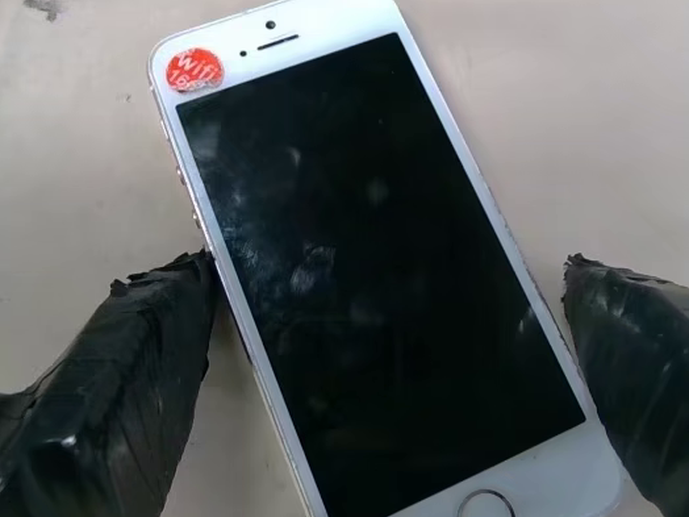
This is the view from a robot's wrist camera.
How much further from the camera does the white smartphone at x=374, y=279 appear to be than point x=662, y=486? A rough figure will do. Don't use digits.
Three centimetres
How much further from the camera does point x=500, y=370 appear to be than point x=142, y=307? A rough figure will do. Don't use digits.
Three centimetres
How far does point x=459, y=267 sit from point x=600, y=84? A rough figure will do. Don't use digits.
Six centimetres
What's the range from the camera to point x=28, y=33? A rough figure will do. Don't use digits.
Eleven centimetres
